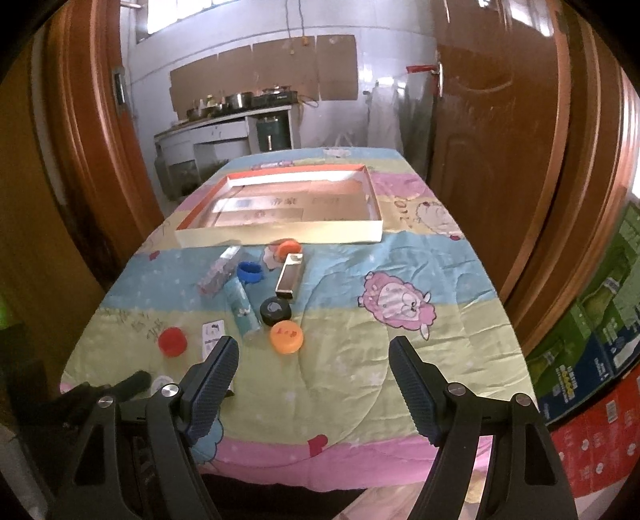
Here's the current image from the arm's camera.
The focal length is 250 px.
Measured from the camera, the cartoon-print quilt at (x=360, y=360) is twenty centimetres away.
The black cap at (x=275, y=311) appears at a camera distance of twenty-three centimetres.
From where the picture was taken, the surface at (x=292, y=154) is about sixty-eight centimetres away.
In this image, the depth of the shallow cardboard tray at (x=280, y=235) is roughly thirty-two centimetres.
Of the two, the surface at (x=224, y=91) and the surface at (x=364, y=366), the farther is the surface at (x=224, y=91).
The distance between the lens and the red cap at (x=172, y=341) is twenty-one centimetres.
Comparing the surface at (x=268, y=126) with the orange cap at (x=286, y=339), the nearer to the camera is the orange cap at (x=286, y=339).
